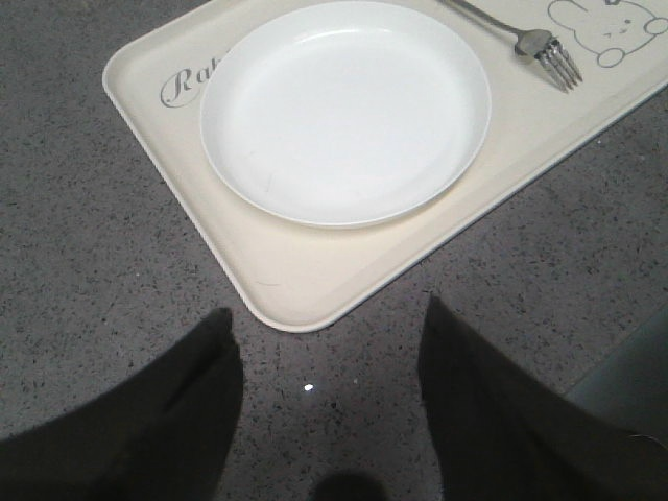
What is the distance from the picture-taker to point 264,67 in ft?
1.191

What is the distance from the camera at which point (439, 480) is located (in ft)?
0.760

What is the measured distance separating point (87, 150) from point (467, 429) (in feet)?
1.099

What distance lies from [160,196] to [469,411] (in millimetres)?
276

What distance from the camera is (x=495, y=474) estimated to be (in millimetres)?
83

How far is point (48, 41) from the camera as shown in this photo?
414 mm

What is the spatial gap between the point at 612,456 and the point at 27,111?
1.383ft

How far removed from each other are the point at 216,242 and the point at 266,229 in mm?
30

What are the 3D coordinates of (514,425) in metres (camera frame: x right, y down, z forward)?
(0.026, 0.029, 0.076)

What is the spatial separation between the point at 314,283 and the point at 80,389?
13.4 centimetres

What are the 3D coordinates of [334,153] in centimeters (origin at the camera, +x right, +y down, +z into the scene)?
(0.0, -4.7, 32.6)

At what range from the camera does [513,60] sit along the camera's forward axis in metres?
0.352

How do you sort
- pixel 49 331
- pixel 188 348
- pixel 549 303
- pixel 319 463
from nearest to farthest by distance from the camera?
pixel 188 348 → pixel 319 463 → pixel 549 303 → pixel 49 331

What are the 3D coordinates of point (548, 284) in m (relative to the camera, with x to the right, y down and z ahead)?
(0.113, 0.030, 0.273)

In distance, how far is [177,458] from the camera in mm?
81

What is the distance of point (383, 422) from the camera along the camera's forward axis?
0.247 metres

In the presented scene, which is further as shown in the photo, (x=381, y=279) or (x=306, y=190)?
(x=306, y=190)

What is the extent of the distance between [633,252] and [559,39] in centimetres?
16.4

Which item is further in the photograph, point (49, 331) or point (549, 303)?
point (49, 331)

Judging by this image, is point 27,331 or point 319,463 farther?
point 27,331

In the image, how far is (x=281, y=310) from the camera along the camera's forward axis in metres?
0.279

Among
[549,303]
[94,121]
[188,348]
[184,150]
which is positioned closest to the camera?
[188,348]

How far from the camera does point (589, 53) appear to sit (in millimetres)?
347
